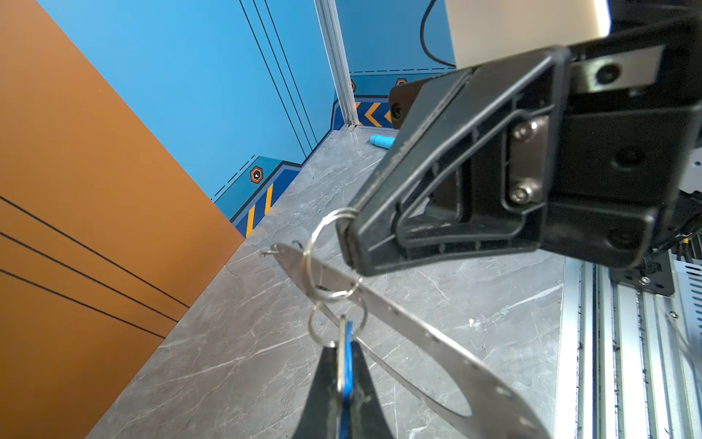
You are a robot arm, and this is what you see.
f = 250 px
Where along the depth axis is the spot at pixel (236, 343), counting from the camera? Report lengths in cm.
Maybe 51.9 centimetres.
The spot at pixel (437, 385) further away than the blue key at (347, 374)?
Yes
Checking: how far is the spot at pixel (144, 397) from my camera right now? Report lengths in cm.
Depth: 49.8 centimetres.
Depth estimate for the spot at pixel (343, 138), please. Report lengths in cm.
Close to 88.7 centimetres.
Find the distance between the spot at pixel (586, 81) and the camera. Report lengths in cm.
8.0 centimetres or so.
